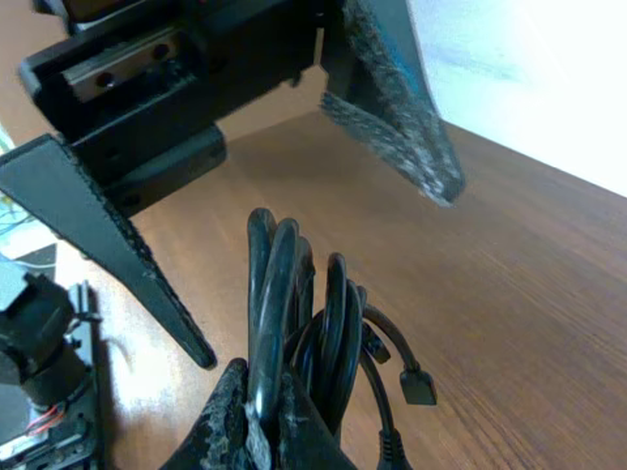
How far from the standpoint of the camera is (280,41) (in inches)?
5.95

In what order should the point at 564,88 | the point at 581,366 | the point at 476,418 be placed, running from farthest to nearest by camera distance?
the point at 564,88 → the point at 581,366 → the point at 476,418

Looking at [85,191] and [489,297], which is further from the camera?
[489,297]

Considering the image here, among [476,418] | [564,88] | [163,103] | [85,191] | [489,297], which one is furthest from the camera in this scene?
[564,88]

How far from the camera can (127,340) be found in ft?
1.76

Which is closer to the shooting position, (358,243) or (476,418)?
(476,418)

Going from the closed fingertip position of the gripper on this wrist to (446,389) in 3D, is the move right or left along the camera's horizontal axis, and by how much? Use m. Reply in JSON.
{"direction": "right", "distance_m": 0.141}

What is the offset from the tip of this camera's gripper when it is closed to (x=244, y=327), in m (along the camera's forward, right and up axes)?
(0.438, -0.077, -0.082)

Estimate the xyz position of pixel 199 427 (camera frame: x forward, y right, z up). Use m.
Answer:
(0.063, -0.018, -0.029)

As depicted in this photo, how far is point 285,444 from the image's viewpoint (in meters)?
0.06

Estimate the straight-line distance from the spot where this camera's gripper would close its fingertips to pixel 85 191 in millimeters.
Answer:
72

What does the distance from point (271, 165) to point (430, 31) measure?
407 mm

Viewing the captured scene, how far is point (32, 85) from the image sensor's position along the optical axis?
117mm

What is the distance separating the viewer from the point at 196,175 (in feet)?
0.57

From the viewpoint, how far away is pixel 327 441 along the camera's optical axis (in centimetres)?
6.1

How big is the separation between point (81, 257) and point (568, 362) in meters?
0.70

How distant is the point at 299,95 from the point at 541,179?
1.820 ft

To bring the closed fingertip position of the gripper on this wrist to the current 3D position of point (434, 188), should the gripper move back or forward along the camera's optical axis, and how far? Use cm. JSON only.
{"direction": "forward", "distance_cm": 6.0}

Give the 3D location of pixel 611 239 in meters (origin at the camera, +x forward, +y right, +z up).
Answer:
(0.580, 0.377, -0.006)

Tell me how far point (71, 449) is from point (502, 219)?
2.005 feet

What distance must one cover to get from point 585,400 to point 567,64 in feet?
1.54

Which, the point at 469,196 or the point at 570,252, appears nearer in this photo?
the point at 570,252

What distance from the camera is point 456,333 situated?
49.1 cm

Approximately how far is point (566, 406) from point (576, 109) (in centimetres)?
44.6

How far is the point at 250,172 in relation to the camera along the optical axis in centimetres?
85.3

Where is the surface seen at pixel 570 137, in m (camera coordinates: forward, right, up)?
(0.684, 0.387, 0.148)

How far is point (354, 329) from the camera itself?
0.12m
